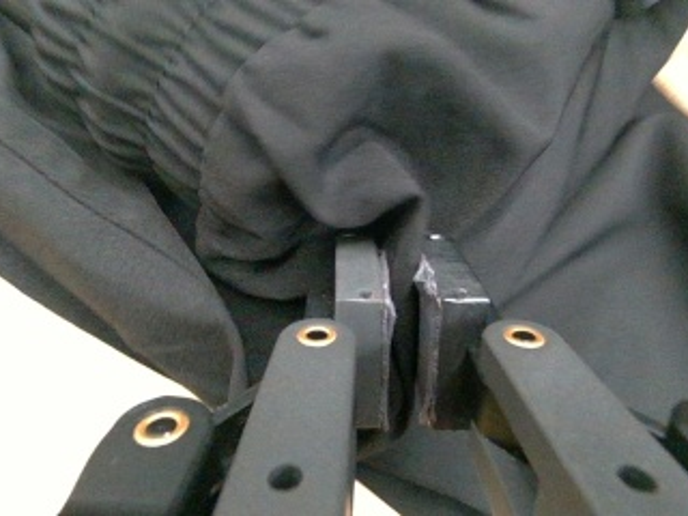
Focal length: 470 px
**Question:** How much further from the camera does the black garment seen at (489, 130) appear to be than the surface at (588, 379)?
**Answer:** 1.4 inches

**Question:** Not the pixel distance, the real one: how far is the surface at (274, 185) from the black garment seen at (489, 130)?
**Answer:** 1.8 inches

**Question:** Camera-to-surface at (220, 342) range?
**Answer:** 4.5 inches

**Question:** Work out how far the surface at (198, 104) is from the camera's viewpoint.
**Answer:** 3.9 inches

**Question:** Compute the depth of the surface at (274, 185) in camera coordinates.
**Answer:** 4.0 inches

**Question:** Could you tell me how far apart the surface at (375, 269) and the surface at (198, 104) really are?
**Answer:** 2.0 inches

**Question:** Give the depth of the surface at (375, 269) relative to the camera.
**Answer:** 3.5 inches

